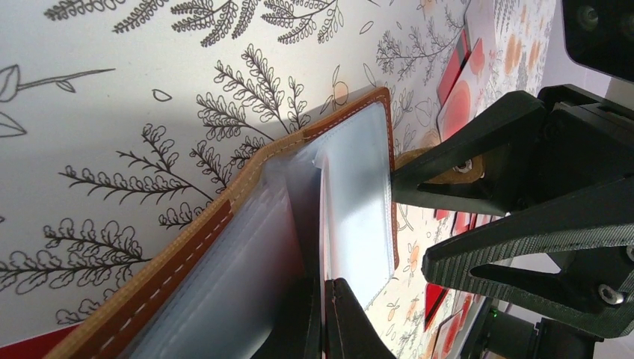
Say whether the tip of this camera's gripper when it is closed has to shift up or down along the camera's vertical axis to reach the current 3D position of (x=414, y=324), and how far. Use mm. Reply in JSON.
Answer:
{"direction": "down", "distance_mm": 79}

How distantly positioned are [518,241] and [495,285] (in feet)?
0.082

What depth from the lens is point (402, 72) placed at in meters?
0.158

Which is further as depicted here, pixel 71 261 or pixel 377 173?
pixel 377 173

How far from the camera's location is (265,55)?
9.2 cm

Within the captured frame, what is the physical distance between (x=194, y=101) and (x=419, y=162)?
10.8 cm

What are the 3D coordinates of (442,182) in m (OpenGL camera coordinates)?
(0.064, -0.002, -0.167)

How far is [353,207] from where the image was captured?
0.440 ft

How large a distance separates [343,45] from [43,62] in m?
0.089

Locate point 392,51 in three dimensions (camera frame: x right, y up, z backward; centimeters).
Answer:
(3.3, 5.7, -14.6)

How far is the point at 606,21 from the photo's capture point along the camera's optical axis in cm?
11.3

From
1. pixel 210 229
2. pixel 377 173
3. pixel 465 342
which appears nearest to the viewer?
pixel 210 229

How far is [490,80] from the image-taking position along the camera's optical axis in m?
0.291

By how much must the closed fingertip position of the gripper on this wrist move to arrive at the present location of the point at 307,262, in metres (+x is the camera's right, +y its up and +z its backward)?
(-0.005, 0.007, -0.012)

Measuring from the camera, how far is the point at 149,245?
0.249 ft

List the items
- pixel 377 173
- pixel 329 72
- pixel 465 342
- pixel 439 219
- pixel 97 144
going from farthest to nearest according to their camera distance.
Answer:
pixel 465 342 → pixel 439 219 → pixel 377 173 → pixel 329 72 → pixel 97 144

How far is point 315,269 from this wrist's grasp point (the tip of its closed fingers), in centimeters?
1.4

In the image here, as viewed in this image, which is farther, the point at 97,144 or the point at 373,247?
the point at 373,247

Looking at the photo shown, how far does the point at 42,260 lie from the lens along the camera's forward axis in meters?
0.060

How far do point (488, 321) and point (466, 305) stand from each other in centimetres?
11.7

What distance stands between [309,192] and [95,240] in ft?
0.193

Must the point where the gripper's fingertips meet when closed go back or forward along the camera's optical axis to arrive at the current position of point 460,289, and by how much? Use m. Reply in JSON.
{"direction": "forward", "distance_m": 0.027}

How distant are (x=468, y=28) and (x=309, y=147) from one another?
0.173 m

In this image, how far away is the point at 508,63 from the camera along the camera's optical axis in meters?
0.336

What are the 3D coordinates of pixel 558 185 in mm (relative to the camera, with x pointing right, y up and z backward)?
(113, -3, -150)

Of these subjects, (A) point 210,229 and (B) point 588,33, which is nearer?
(A) point 210,229

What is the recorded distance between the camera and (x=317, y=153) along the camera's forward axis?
0.110m
